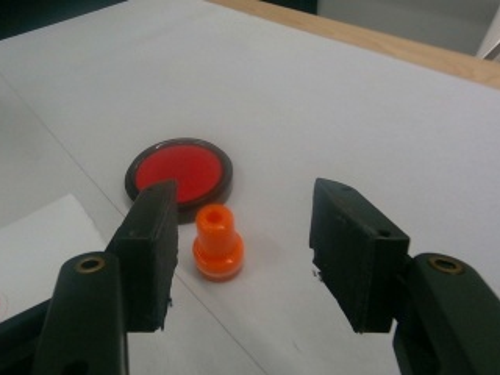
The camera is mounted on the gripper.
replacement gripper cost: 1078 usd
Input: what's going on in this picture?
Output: a black two-fingered gripper is reaching toward a small orange plastic piece that sits by a red disc with a dark rim on a white surface.
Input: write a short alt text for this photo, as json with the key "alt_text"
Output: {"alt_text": "a small orange plastic piece and a red disc with a dark rim on a white table, seen between two black gripper fingers"}
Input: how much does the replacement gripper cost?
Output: 1078 usd
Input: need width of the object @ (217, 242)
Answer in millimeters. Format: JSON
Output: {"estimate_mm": 24}
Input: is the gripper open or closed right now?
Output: the gripper is open.
